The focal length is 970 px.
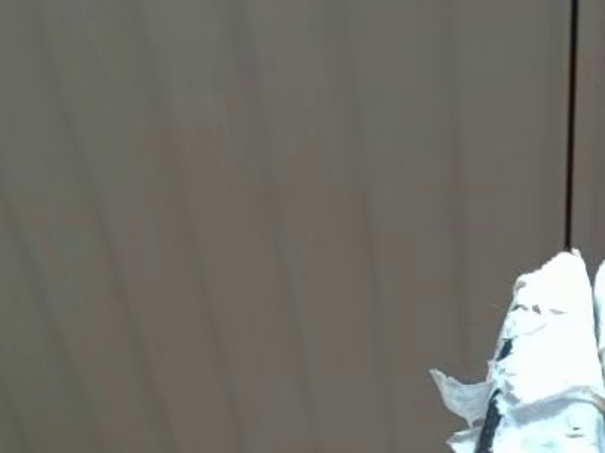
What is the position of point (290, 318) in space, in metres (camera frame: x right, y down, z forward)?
(-0.005, 0.049, 0.518)

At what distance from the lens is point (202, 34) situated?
44.3 cm

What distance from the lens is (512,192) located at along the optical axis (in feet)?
1.480

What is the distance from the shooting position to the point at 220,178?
480 millimetres

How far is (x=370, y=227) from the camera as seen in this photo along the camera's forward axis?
0.477 meters

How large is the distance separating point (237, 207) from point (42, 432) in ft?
0.687

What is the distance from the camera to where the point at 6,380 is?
0.579 meters

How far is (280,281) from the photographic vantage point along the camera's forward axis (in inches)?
19.91

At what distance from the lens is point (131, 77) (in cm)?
46.0

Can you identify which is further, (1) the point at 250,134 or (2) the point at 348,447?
(2) the point at 348,447

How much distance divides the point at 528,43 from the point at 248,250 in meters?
0.173

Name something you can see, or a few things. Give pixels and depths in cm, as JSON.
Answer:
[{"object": "closed fluted doors", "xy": [153, 178], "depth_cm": 48.7}]

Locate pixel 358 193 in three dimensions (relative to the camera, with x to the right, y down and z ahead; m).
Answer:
(0.028, -0.015, 0.468)

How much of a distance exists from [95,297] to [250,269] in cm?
8.6

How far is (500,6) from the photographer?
0.407 meters

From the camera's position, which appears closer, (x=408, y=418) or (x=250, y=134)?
(x=250, y=134)

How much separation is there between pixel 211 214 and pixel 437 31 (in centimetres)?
14.5
